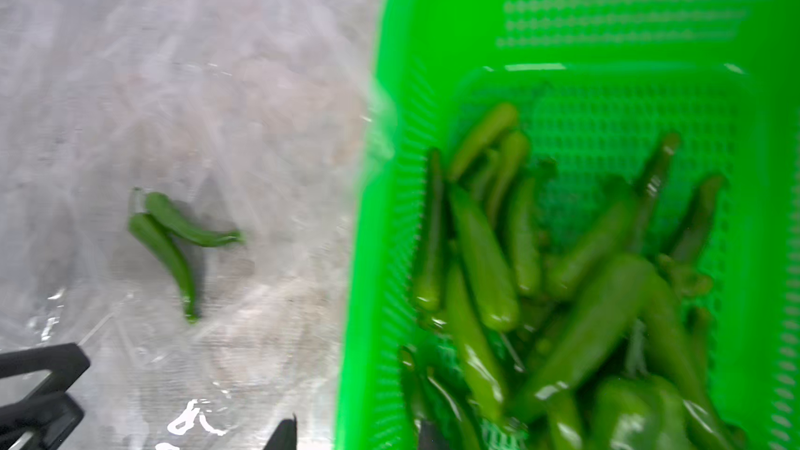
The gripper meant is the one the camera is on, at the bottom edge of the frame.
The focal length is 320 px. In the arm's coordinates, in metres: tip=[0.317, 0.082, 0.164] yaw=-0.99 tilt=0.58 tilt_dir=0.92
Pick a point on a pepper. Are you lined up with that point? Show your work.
Pepper: pixel (604, 312)
Going straight down, the gripper lands at: (402, 359)
Offset right in the picture ~ 0.097 m
Offset up in the picture ~ 0.032 m
Picture right, in the arm's axes = (cos(yaw), sin(yaw)) = (cos(-0.99), sin(-0.99)) = (0.549, -0.836)
Picture up, in the arm's axes = (-sin(yaw), cos(yaw)) = (0.836, 0.549)
Move = offset right * picture right + offset up * picture up = 0.097 * (0.549, -0.836) + 0.032 * (0.836, 0.549) = (0.080, -0.064) m
Target = tip + move = (0.317, 0.082) + (0.080, -0.064) = (0.397, 0.018) m
Length of the move = sqrt(0.080**2 + (-0.064)**2) = 0.102 m
Lined up (within 0.02 m)? 0.102 >= 0.02, so no
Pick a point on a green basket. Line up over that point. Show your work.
Green basket: pixel (620, 59)
Going straight down, the gripper lands at: (402, 359)
Offset right in the picture ~ 0.146 m
Offset up in the picture ~ 0.188 m
Picture right, in the arm's axes = (cos(yaw), sin(yaw)) = (cos(-0.99), sin(-0.99)) = (0.549, -0.836)
Picture up, in the arm's axes = (-sin(yaw), cos(yaw)) = (0.836, 0.549)
Move = offset right * picture right + offset up * picture up = 0.146 * (0.549, -0.836) + 0.188 * (0.836, 0.549) = (0.237, -0.019) m
Target = tip + move = (0.317, 0.082) + (0.237, -0.019) = (0.554, 0.063) m
Length of the move = sqrt(0.237**2 + (-0.019)**2) = 0.238 m
Lined up before moving (within 0.02 m)? 0.238 >= 0.02, so no
